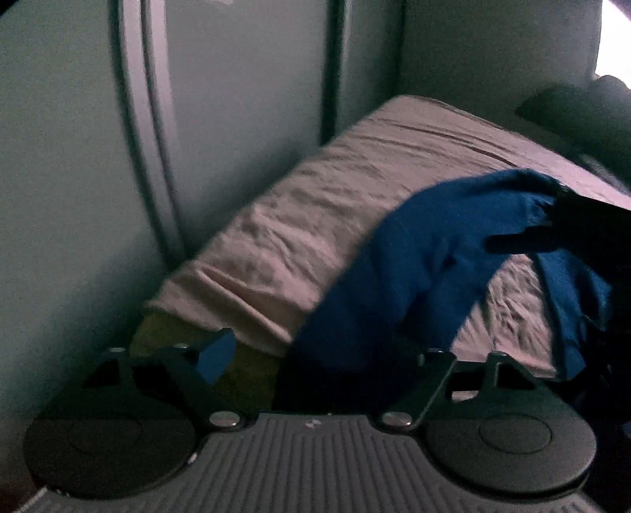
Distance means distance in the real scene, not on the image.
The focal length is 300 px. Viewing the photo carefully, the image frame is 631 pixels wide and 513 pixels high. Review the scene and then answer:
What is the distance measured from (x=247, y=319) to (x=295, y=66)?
2.685 ft

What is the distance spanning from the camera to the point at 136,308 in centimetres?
54.7

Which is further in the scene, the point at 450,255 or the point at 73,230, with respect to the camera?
the point at 73,230

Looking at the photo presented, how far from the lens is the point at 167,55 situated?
1.213 ft

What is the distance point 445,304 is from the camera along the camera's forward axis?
21.9 centimetres

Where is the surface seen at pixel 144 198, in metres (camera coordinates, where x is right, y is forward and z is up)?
(-0.318, 0.478, 0.128)

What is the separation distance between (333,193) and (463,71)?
65.11 inches

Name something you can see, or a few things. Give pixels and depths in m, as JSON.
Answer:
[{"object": "pinkish sheet", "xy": [316, 205], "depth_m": 0.305}, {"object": "blue garment", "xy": [434, 253], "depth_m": 0.261}]

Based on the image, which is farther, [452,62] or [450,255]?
[452,62]

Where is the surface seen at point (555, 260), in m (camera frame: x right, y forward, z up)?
(0.298, 0.272, 0.007)

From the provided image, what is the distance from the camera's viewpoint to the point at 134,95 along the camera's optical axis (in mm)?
351

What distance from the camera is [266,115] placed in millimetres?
723

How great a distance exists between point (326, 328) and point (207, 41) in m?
0.602

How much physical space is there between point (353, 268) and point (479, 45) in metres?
1.798

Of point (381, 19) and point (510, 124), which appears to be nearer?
point (381, 19)

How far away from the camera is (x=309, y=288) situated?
0.719 feet

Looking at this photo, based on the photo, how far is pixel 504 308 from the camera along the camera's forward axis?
0.221 metres

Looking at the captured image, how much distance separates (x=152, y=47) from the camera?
0.332 m
